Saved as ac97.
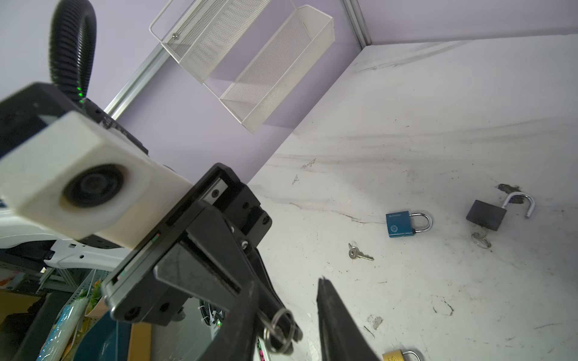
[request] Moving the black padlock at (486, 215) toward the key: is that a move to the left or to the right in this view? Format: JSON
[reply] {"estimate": "left"}
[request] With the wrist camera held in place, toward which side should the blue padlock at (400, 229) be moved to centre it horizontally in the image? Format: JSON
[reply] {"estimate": "left"}
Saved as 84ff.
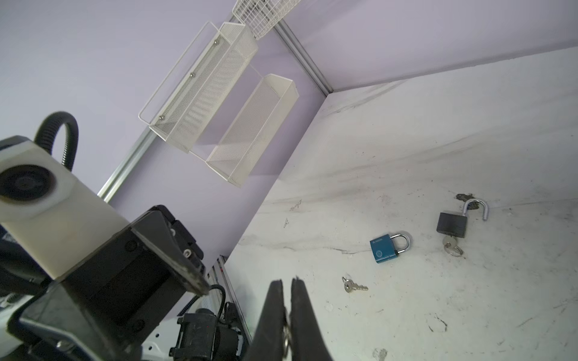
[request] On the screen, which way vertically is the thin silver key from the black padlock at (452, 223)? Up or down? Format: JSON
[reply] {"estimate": "down"}
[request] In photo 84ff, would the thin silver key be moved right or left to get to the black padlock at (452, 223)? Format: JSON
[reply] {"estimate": "right"}
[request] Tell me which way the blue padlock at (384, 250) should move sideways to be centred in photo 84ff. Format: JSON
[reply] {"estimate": "left"}
